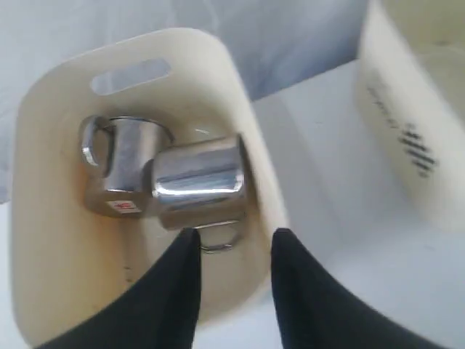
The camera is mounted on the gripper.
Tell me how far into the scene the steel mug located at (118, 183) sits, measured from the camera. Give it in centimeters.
34.8 centimeters
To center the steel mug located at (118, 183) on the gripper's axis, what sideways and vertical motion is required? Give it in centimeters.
left: 11.1 centimeters; down: 7.3 centimeters
